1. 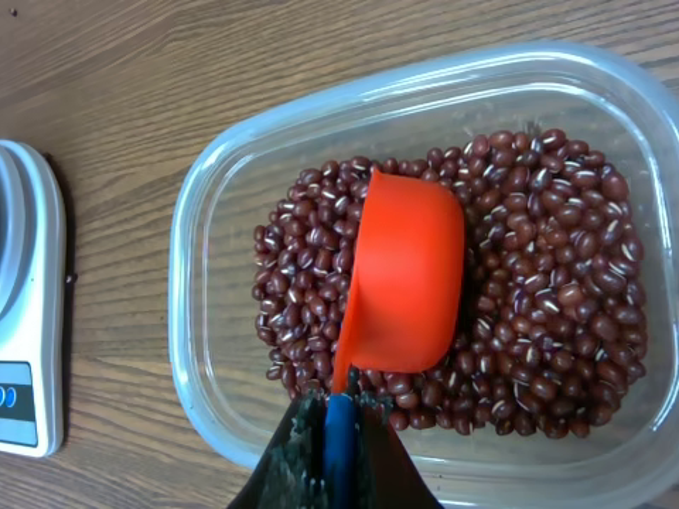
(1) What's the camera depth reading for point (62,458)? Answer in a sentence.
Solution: The photo places point (62,458) at a depth of 12.1 in.
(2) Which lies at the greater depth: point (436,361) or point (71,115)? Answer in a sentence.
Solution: Checking point (436,361) against point (71,115), the farther from the camera turns out to be point (71,115).
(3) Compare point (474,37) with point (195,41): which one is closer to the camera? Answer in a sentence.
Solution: The nearer to the camera, of point (474,37) and point (195,41), is point (474,37).
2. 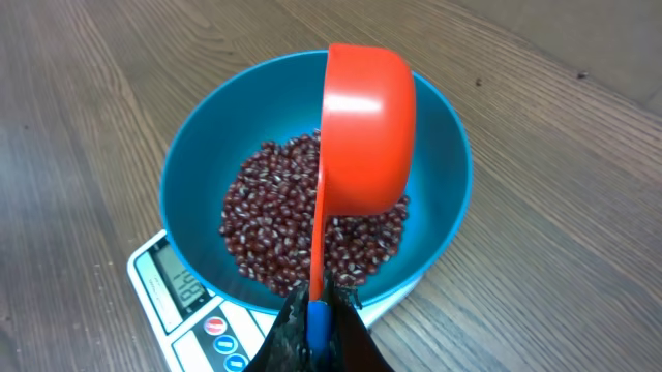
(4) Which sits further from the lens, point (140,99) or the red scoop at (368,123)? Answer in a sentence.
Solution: Depth comparison of the red scoop at (368,123) and point (140,99): the farther is point (140,99).
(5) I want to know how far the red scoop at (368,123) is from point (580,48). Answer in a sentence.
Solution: The distance of the red scoop at (368,123) from point (580,48) is about 14.8 in.
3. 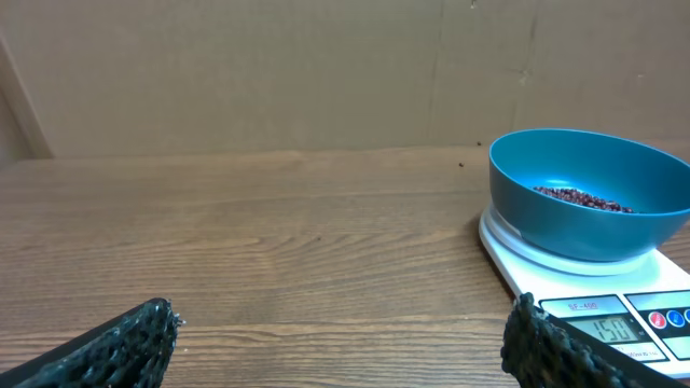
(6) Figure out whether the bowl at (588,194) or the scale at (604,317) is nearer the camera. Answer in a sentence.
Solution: Looking at the scale at (604,317) and the bowl at (588,194), the camera sits closer to the scale.
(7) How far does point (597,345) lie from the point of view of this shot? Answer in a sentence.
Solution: Point (597,345) sits 2.7 in from the camera.
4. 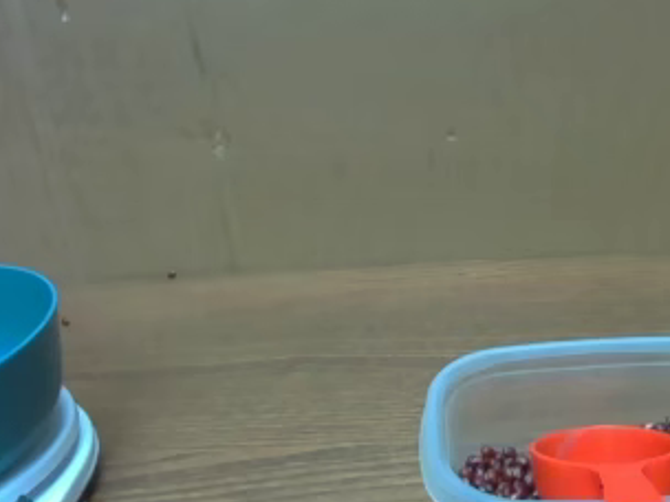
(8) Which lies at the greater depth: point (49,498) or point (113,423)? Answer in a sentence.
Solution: As for point (49,498) and point (113,423), the farther away is point (113,423).
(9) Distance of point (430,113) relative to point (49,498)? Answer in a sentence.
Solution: The distance separating point (49,498) and point (430,113) is roughly 15.0 in.
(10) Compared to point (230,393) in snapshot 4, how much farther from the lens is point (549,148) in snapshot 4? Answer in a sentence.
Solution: The camera's distance to point (549,148) in snapshot 4 is greater than its distance to point (230,393) in snapshot 4 by 3.9 in.
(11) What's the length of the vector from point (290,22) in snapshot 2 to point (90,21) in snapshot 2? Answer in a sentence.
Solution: The distance from point (290,22) in snapshot 2 to point (90,21) in snapshot 2 is 11.3 in.
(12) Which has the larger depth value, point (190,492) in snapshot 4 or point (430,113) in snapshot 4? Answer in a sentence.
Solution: Seen from the camera, of point (190,492) in snapshot 4 and point (430,113) in snapshot 4 the further one is point (430,113) in snapshot 4.
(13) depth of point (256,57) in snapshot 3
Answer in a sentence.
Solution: Point (256,57) in snapshot 3 appears at a camera distance of 21.3 in.
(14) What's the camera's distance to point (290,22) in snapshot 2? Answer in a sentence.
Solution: The estimated depth of point (290,22) in snapshot 2 from the camera is 16.3 in.
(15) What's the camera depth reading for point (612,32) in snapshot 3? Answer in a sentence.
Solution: Point (612,32) in snapshot 3 appears at a camera distance of 21.1 in.
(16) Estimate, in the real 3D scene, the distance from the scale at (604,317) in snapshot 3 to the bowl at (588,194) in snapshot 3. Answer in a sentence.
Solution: The scale at (604,317) in snapshot 3 and the bowl at (588,194) in snapshot 3 sit about 6.1 in from each other.
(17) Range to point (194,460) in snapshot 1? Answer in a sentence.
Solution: Looking through the camera, point (194,460) in snapshot 1 is about 9.8 in away.
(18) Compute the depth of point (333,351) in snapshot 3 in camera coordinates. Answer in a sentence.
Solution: The photo places point (333,351) in snapshot 3 at a depth of 10.7 in.
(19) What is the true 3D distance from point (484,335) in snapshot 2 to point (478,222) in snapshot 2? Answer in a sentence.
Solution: The estimated distance from point (478,222) in snapshot 2 to point (484,335) in snapshot 2 is 3.2 in.
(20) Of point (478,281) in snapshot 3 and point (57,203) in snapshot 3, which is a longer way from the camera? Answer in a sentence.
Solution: Measured from the camera, the farther of point (478,281) in snapshot 3 and point (57,203) in snapshot 3 is point (57,203) in snapshot 3.
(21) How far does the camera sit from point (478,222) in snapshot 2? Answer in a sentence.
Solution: The estimated depth of point (478,222) in snapshot 2 from the camera is 10.3 in.
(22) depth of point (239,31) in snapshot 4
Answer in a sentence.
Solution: Point (239,31) in snapshot 4 has a depth from the camera of 22.8 in.
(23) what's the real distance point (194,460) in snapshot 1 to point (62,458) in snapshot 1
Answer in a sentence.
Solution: The distance from point (194,460) in snapshot 1 to point (62,458) in snapshot 1 is 4.8 in.
